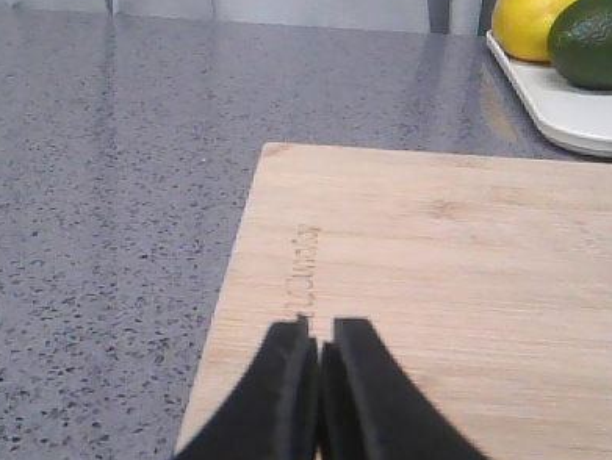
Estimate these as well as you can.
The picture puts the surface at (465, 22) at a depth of 67.4 centimeters.
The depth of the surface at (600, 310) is 26.0 centimeters.
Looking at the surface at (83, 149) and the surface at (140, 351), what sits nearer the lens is the surface at (140, 351).
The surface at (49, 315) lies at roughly 26.6 centimeters from the camera.
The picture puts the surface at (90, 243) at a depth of 31.1 centimeters.
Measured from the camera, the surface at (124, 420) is 22.1 centimeters away.
